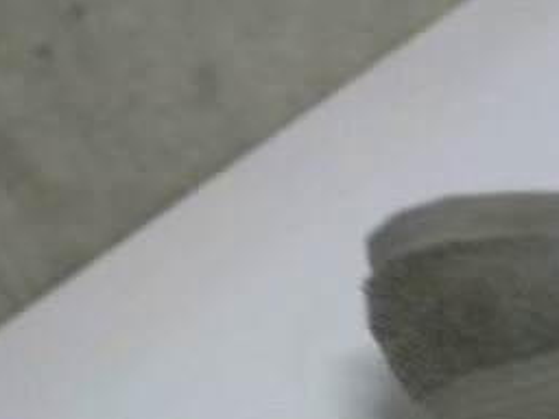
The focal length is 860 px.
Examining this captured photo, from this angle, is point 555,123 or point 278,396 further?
point 555,123

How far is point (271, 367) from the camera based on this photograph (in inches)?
15.81

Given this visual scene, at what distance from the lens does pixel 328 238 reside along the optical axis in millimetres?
501

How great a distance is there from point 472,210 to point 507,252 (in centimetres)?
2.6

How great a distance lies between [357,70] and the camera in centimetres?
80.9

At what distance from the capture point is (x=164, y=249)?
24.03 inches

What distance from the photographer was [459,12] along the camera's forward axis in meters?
0.858

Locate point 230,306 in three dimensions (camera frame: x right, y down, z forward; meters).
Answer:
(-0.026, 0.053, 0.480)

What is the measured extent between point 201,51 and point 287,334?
0.347 metres

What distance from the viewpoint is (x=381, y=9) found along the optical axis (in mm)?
824

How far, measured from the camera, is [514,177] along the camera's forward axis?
1.515 feet

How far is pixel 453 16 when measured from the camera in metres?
0.853

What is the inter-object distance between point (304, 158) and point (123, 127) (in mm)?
141

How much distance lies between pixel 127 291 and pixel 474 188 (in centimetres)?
23.7

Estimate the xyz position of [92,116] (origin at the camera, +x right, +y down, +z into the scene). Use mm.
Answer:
(-139, -70, 650)

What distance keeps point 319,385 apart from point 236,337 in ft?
0.278

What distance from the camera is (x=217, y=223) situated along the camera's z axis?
609mm

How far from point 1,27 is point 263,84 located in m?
0.228

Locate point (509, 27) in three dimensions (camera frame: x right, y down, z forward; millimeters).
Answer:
(202, -160, 730)
